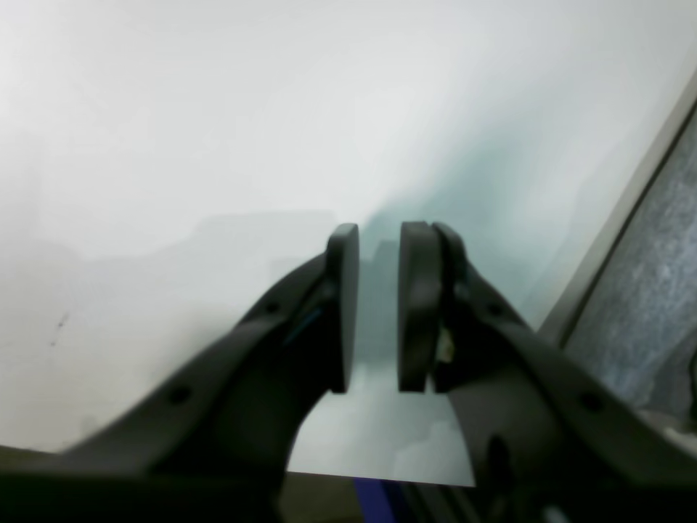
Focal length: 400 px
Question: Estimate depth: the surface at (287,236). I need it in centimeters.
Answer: Approximately 15.3 cm.

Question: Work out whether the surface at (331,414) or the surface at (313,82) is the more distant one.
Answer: The surface at (331,414).

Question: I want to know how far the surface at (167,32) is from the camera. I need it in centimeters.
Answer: Approximately 12.7 cm.

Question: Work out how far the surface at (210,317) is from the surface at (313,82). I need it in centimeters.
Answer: Approximately 9.5 cm.

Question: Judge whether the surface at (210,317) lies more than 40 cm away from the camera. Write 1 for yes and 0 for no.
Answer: 0

